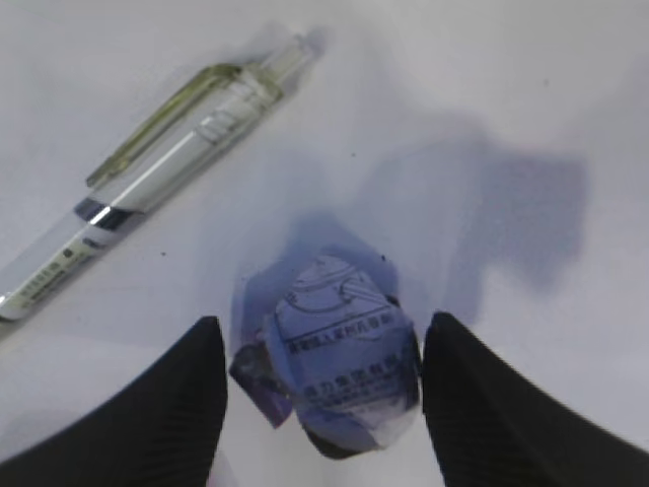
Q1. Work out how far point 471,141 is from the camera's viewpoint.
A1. 4.6 in.

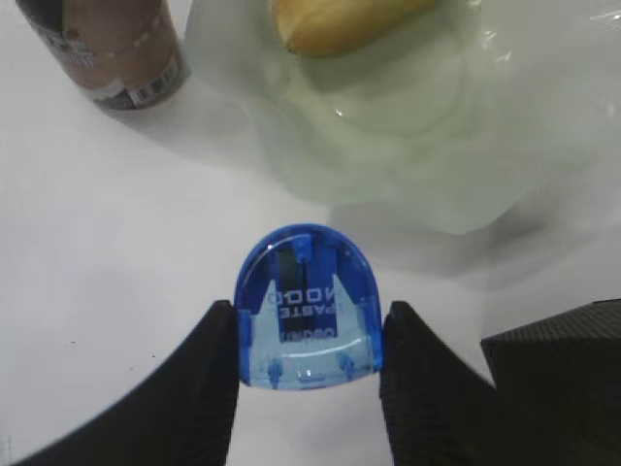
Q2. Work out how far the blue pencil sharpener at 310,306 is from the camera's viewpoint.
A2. 4.5 in.

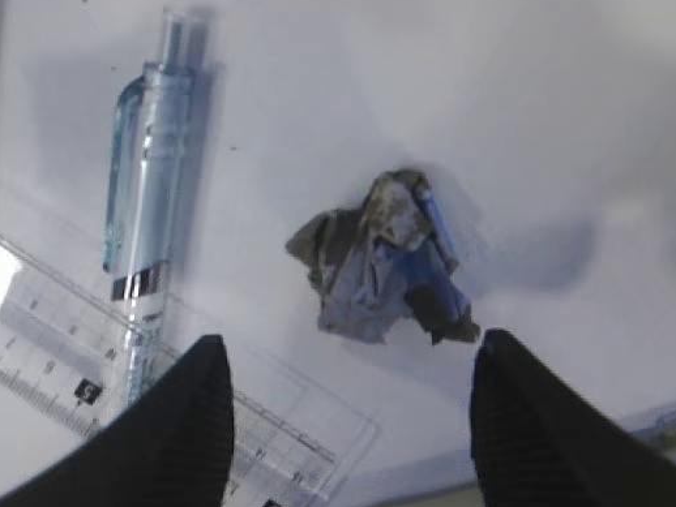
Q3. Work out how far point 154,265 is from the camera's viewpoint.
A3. 5.6 in.

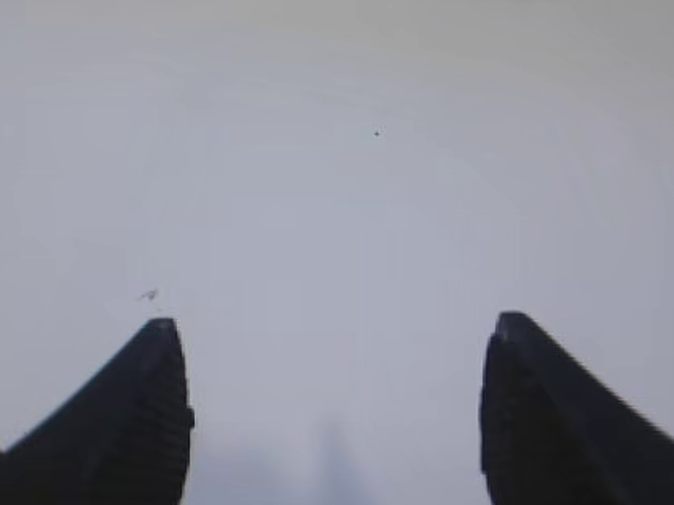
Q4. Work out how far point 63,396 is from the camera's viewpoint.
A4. 13.4 in.

